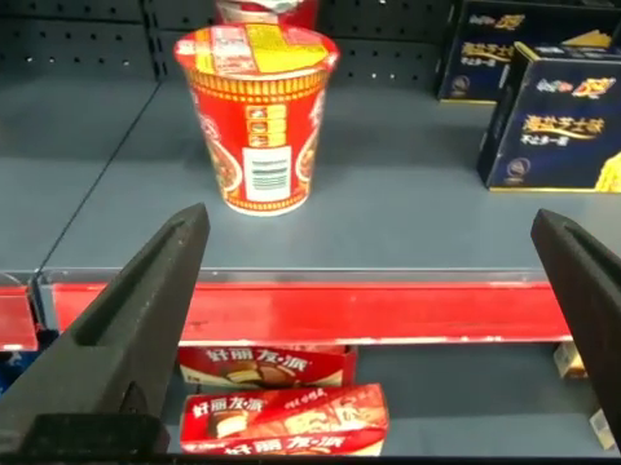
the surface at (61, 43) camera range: 45.5 cm.
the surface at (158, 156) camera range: 35.8 cm.
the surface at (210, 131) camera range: 26.4 cm.
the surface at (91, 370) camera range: 6.8 cm.
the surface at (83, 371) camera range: 6.8 cm.
